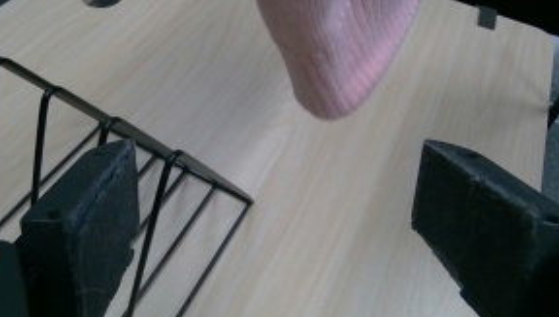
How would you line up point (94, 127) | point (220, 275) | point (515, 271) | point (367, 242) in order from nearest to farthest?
point (515, 271)
point (220, 275)
point (367, 242)
point (94, 127)

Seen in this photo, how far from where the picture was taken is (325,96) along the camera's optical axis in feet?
0.502

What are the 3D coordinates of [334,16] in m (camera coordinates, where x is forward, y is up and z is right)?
(0.143, 0.048, 0.019)

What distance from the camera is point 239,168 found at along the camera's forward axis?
1.235ft

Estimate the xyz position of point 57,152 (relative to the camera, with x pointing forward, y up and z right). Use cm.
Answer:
(35.9, 0.5, -19.8)

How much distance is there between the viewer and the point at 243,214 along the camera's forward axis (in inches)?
13.68

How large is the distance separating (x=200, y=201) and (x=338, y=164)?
0.428 ft

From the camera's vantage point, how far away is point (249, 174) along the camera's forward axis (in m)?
0.374

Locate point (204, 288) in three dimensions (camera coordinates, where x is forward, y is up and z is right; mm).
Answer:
(311, -96, -56)

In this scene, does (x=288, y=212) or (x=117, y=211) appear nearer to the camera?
(x=117, y=211)

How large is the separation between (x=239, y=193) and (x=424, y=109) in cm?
22.2

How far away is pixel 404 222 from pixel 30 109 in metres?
0.359

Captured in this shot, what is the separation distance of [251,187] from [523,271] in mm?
307

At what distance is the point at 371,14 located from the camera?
0.512 feet

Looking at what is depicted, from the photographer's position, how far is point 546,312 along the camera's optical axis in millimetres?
68

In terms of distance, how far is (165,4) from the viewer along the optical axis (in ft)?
1.640

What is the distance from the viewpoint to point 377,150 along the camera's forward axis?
410 mm

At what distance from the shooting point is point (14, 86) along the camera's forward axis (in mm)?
396

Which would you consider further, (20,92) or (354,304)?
(20,92)

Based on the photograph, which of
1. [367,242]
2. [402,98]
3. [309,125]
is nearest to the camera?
[367,242]

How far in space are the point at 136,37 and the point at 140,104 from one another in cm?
10.3

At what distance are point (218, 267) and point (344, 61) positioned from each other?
0.218 meters

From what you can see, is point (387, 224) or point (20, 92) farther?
point (20, 92)
